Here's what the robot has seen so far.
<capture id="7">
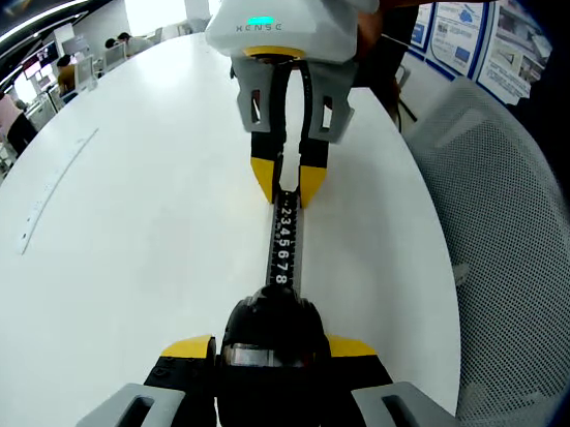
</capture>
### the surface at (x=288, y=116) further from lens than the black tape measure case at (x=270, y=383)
Yes.

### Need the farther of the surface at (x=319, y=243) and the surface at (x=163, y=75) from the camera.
The surface at (x=163, y=75).

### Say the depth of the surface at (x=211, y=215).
20.0 cm.

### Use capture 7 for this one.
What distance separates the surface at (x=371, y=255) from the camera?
18.3 cm.

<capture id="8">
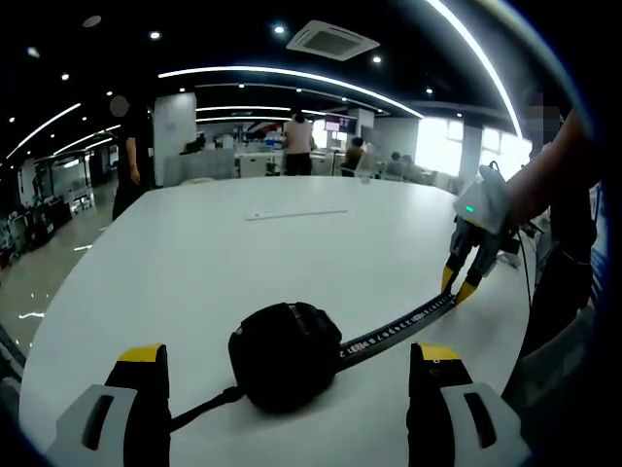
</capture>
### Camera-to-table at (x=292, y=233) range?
44.5 cm.

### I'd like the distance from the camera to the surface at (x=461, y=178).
360.4 cm.

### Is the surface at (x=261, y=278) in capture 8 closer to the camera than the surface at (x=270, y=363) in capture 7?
No.

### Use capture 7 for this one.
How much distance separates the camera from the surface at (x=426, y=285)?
16.6 cm.

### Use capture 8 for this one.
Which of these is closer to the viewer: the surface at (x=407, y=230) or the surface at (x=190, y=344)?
The surface at (x=190, y=344).

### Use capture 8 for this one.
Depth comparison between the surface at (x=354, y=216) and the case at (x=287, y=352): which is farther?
The surface at (x=354, y=216).

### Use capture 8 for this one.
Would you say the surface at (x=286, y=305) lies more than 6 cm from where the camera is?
Yes.

